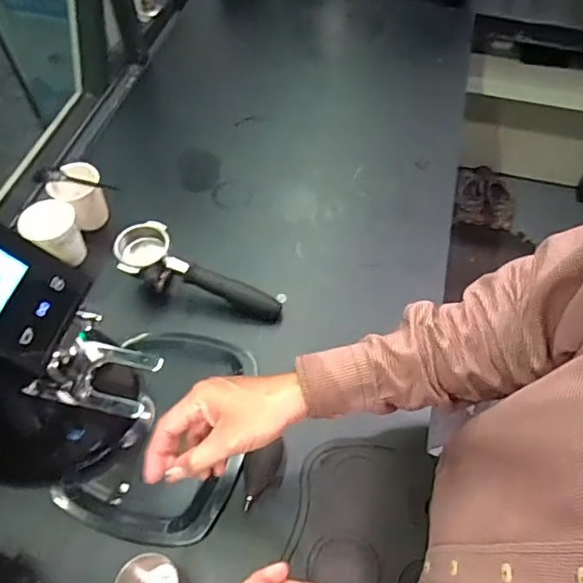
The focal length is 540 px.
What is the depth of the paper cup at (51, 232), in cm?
72.8
